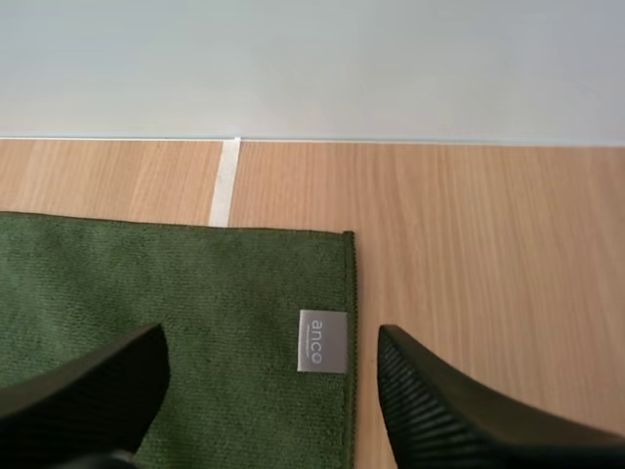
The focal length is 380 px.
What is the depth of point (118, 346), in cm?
9.2
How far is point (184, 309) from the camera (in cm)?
21.5
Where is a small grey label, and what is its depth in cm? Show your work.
Location: (322, 340)
Edges: (322, 372), (323, 310)
Apparent span = √((323 - 322)² + (372 - 310)²) = 62 px
Actual span ≈ 3.2 cm
Depth = focal length × actual span / apparent span = 380 × 3.2 / 62 = 19.6 cm
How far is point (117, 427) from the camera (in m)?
0.09
